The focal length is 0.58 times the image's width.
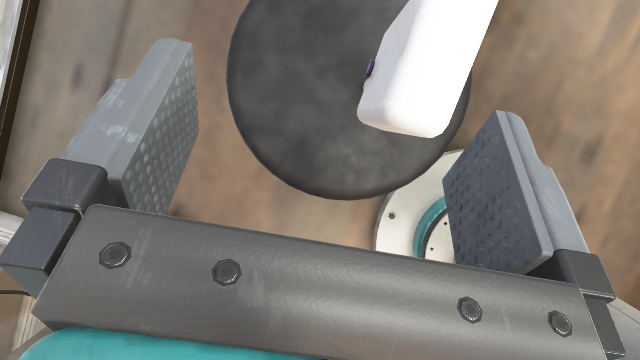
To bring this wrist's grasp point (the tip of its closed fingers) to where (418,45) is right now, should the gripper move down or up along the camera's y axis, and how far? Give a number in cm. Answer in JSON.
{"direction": "up", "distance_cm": 5.7}

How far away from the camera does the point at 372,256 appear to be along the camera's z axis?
2.74 inches

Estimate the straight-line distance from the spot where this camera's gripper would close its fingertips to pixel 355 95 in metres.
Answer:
0.369

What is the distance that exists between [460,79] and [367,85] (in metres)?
0.147

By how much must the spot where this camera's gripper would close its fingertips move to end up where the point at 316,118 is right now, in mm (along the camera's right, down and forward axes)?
(-10, -60, 361)

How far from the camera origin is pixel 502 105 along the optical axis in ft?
3.402

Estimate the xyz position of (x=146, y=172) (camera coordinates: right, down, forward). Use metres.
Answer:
(-0.042, -0.002, 0.091)

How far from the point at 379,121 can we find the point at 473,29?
0.079 metres

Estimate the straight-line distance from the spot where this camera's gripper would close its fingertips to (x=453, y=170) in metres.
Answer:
0.048

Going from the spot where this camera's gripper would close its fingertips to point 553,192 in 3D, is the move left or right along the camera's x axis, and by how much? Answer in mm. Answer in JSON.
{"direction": "right", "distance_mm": 57}

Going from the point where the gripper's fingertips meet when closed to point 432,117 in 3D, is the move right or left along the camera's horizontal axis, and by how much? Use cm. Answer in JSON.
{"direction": "right", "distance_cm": 6.1}

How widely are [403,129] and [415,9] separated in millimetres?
71

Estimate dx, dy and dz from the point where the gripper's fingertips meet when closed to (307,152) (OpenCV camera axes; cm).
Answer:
(-2.2, -1.6, 36.8)

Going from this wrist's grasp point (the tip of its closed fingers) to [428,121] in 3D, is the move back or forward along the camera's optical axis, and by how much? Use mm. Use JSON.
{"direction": "forward", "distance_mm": 92}

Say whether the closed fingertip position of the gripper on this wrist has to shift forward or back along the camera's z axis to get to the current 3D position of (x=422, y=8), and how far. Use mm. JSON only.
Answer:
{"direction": "forward", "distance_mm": 86}

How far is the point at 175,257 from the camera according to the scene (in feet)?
0.203

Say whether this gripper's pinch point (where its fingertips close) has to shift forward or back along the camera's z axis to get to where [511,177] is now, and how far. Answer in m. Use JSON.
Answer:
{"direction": "back", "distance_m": 0.025}

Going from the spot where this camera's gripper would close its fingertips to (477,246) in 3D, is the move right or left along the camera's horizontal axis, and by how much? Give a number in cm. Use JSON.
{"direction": "right", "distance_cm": 4.3}

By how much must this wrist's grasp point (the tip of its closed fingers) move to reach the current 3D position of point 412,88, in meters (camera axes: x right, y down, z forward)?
(0.048, -0.033, 0.088)

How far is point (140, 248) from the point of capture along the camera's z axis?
0.062m
